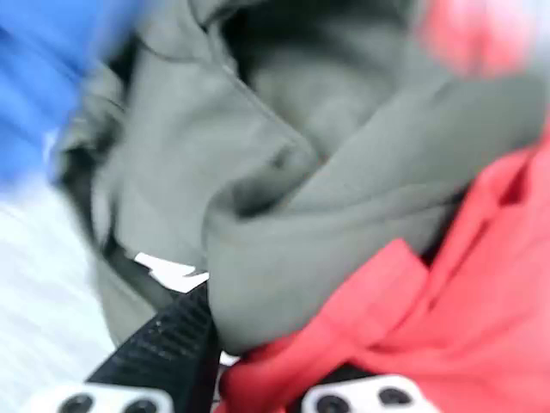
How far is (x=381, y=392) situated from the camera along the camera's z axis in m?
0.080

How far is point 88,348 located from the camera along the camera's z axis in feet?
0.578

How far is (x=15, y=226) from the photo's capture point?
0.164m

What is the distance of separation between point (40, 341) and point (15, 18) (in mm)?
133

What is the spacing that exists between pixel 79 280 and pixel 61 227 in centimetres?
2.5

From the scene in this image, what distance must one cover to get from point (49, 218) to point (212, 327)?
9.7 cm

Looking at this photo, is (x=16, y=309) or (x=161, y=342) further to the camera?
(x=16, y=309)

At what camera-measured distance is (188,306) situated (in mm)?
116

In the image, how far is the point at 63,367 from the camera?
0.582ft

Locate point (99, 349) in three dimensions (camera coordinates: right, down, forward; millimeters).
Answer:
(-75, 66, 177)

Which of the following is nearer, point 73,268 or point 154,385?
point 154,385

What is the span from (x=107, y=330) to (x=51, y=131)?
0.290 ft

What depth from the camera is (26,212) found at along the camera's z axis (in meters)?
0.163

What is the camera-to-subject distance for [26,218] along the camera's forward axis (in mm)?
163

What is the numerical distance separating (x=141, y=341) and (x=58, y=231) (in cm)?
9.0

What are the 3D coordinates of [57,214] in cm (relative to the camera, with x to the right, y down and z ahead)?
(-8.7, 0.5, 16.4)

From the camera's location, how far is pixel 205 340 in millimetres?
102

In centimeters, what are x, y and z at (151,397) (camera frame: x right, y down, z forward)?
(-2.2, 3.8, 7.7)

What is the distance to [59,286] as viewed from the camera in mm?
170

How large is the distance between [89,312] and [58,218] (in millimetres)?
43
